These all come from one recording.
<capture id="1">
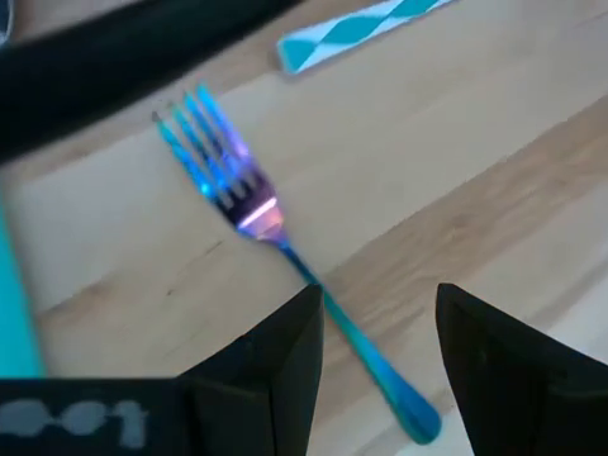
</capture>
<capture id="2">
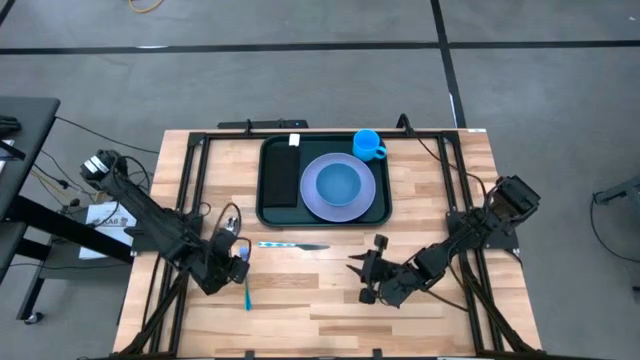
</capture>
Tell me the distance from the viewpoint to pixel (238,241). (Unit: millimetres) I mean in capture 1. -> 184
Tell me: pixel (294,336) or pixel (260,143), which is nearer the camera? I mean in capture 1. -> pixel (294,336)
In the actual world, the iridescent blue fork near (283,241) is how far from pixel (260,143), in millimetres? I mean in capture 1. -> 44
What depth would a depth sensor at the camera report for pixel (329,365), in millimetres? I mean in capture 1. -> 201
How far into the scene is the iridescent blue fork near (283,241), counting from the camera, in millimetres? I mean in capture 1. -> 188
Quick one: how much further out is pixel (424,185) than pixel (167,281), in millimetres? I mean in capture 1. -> 27
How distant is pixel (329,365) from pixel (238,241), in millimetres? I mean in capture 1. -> 76
